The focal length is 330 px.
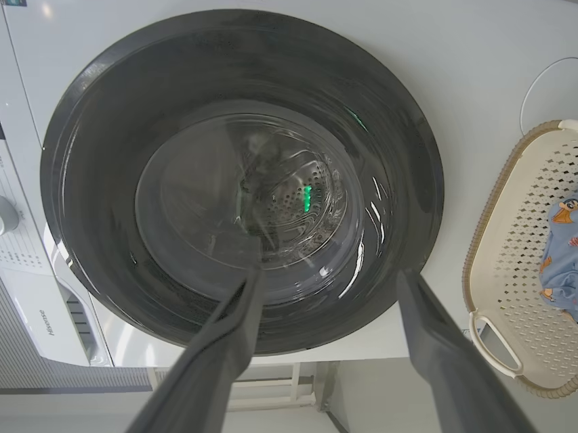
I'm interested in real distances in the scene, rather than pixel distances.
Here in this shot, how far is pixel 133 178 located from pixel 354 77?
26.6 cm

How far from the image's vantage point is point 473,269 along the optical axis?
48.1cm

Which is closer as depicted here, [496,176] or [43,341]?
[496,176]

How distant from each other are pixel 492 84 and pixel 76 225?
1.630 ft

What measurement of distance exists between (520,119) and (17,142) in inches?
22.74

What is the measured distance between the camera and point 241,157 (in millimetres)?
443

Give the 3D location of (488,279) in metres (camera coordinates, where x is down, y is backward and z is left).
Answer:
(0.094, -0.478, -0.298)

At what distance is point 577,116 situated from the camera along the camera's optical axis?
15.72 inches

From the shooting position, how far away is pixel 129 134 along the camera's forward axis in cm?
35.9

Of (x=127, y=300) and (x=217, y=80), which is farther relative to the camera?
(x=127, y=300)

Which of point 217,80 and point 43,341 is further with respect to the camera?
point 43,341

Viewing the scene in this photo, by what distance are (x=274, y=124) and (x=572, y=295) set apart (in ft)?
1.38

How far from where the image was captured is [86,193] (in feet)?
1.23

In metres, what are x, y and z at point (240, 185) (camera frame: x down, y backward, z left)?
(-0.042, -0.466, 0.066)

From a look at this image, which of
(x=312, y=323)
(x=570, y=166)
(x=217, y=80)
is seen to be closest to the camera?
(x=217, y=80)

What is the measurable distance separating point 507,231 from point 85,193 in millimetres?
534

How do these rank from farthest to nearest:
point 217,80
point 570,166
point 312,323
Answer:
point 312,323 > point 570,166 > point 217,80

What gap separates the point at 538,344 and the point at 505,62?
35.4cm

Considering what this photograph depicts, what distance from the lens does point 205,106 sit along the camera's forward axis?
36.0cm

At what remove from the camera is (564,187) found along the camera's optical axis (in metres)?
0.41

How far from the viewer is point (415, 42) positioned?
0.35 metres

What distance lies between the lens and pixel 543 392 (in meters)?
0.33

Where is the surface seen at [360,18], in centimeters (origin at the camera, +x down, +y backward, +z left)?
(-19.7, -33.2, -7.1)
